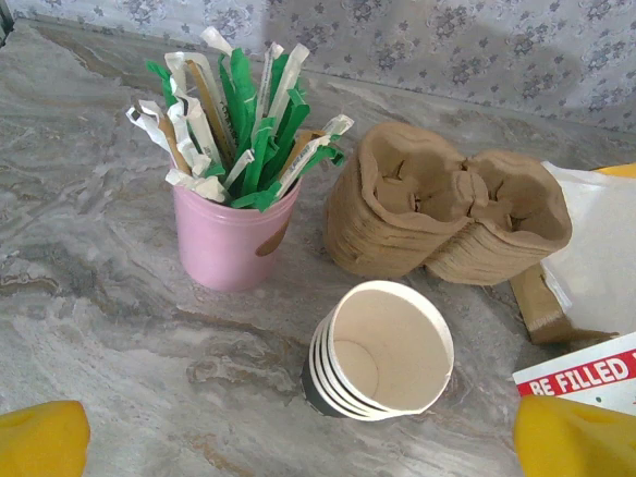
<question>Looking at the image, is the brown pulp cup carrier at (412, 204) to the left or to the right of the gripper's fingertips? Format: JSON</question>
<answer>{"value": "right"}</answer>
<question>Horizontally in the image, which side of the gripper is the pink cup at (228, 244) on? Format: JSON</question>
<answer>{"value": "left"}</answer>
